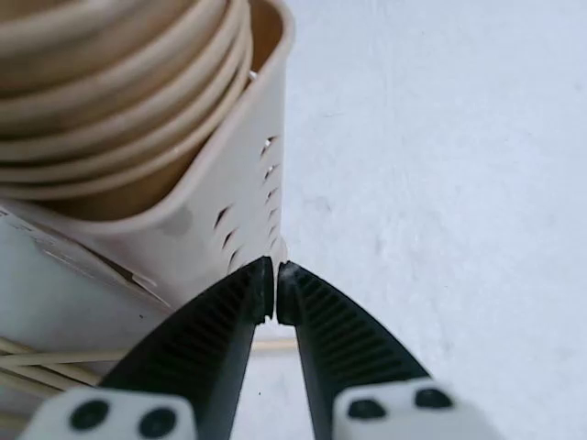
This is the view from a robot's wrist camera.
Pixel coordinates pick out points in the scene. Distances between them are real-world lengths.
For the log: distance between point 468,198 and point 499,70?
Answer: I get 116 mm.
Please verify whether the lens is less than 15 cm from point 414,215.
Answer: no
